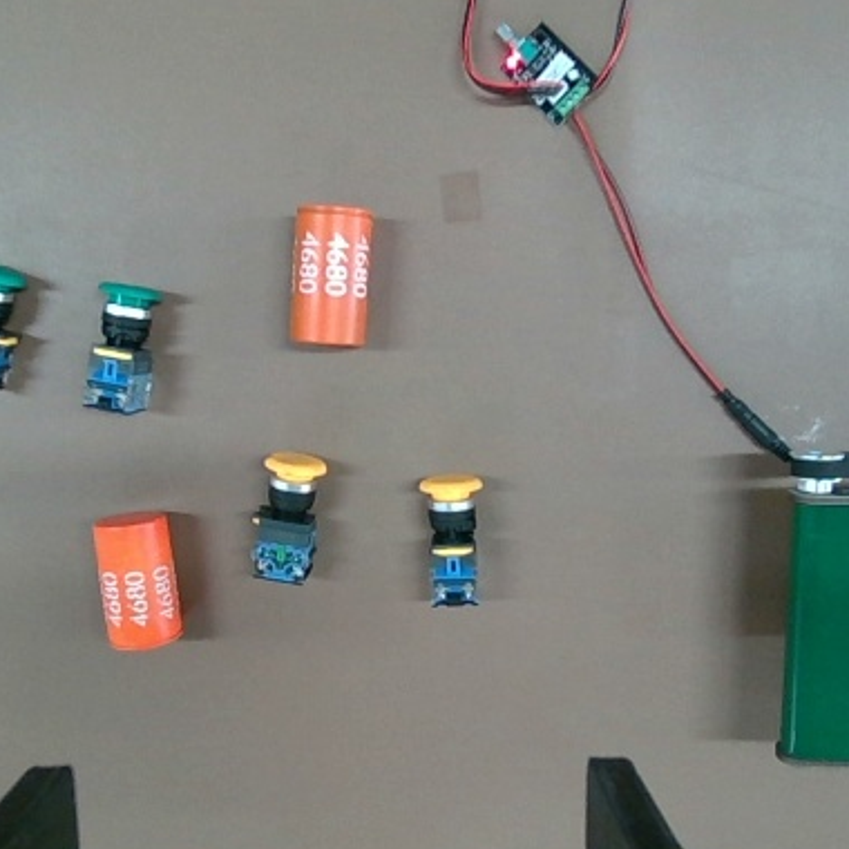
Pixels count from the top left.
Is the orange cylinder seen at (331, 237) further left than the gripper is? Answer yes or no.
Yes
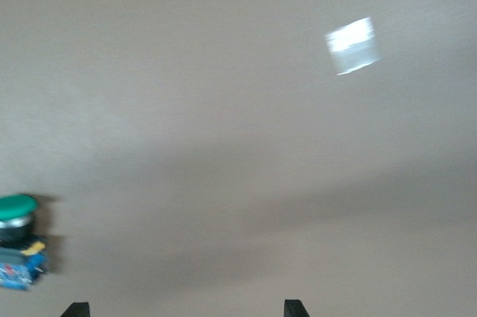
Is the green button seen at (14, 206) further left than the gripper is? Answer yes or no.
Yes
